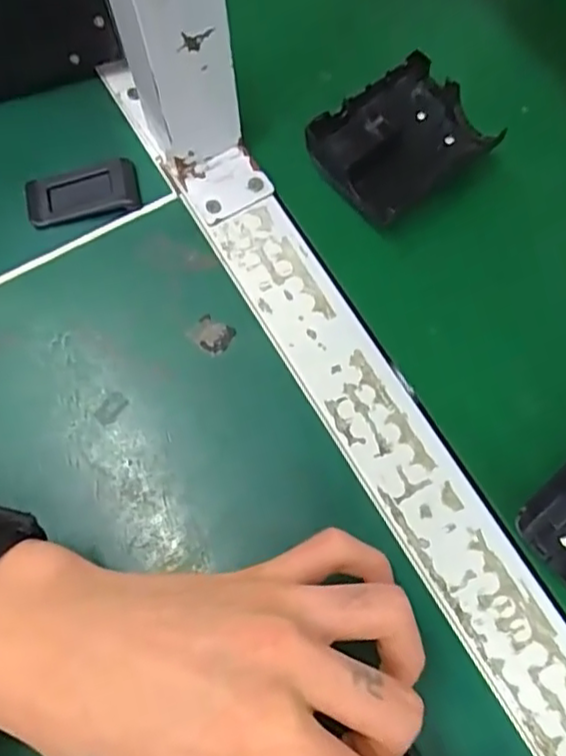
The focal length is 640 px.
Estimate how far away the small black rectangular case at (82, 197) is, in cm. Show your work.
Endpoints: (26, 204), (137, 181)
Real size ≈ 5.8 cm
Apparent size = √((137 - 26)² + (204 - 181)²) = 113 px
Depth = focal length · real size / apparent size = 640 · 5.8 / 113 = 32.8 cm
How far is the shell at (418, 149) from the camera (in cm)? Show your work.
Endpoints: (328, 182), (459, 86)
Real size ≈ 8.3 cm
Apparent size = √((459 - 328)² + (182 - 86)²) = 162 px
Depth = focal length · real size / apparent size = 640 · 8.3 / 162 = 32.8 cm
